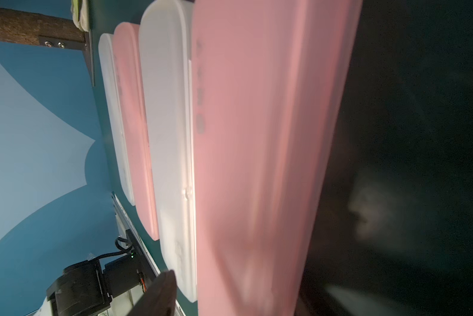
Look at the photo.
Prompt: How far should I advance the hand so its fingertips are level with the counter pink case located at 126,36? Report lengths in m.
Response: 0.138 m forward.

Prompt: in my own camera frame should I move up or down so I'm pointing straight at the counter pink case located at 126,36
Response: Up, as the camera sees it.

Prompt: Left/right offset of the counter pink case located at 126,36 with respect to the end effector? Report lengths in m.
Response: 0.091 m to the left, approximately.

